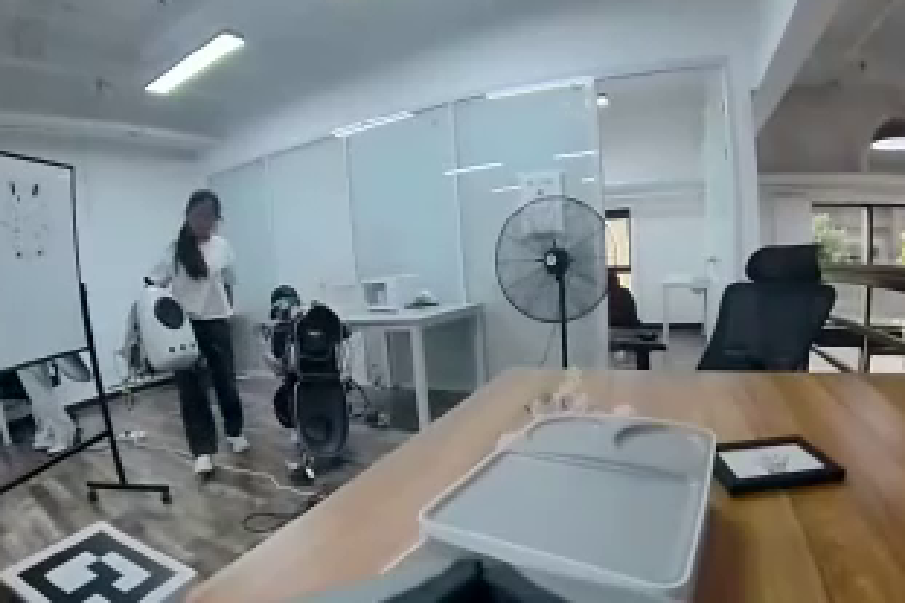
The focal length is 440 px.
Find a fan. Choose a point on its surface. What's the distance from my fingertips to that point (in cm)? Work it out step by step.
Where the fingertips would meet: at (445, 556), depth ~ 10.7 cm
Fan: at (545, 257), depth ~ 274.2 cm
Ahead = object depth - fingertip depth = 274.2 - 10.7 = 263.5 cm
Right of the fingertips ~ 46.9 cm
Down from the fingertips ~ -63.7 cm
Straight-line distance = sqrt(ahead**2 + right**2 + down**2) = sqrt(263.5**2 + 46.9**2 + (-63.7)**2) = 275.1 cm
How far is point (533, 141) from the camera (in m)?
2.884
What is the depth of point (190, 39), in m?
2.968
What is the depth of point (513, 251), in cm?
296.4
